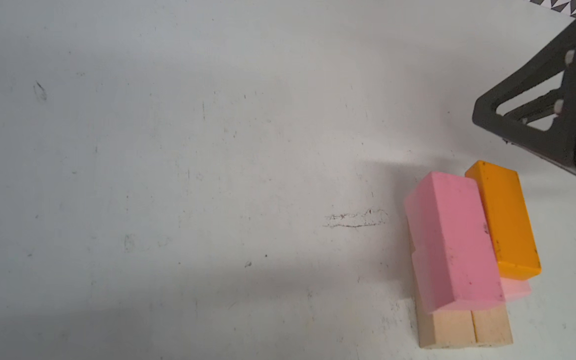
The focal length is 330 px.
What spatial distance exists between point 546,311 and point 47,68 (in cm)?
30.4

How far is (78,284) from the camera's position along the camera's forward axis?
0.143 meters

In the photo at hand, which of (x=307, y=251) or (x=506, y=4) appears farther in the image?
(x=506, y=4)

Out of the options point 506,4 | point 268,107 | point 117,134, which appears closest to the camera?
point 117,134

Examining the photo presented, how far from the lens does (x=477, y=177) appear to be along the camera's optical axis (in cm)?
16.8

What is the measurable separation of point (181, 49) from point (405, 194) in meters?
0.155

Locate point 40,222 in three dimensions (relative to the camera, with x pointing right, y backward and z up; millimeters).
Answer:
(-93, -152, -17)

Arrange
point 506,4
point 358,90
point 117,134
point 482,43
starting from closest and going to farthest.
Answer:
point 117,134 < point 358,90 < point 482,43 < point 506,4

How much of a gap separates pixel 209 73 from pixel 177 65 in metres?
0.016

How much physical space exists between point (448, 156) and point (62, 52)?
231 millimetres

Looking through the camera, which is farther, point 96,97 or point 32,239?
point 96,97

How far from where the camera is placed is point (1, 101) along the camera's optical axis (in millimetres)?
175

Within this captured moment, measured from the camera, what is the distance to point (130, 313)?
14.1 centimetres

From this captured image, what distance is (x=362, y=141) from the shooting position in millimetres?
214

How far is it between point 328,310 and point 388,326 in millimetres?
32

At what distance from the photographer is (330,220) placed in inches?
7.06

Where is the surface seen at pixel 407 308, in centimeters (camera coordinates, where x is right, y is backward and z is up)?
(6.3, -16.3, -6.4)

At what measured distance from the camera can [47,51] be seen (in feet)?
0.636

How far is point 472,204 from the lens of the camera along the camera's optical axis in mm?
157

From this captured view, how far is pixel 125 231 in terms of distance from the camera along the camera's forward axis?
15.6cm

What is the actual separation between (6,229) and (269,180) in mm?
102

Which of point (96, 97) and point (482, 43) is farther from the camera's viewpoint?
point (482, 43)

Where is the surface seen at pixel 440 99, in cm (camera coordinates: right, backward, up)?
(12.7, -25.7, 6.2)
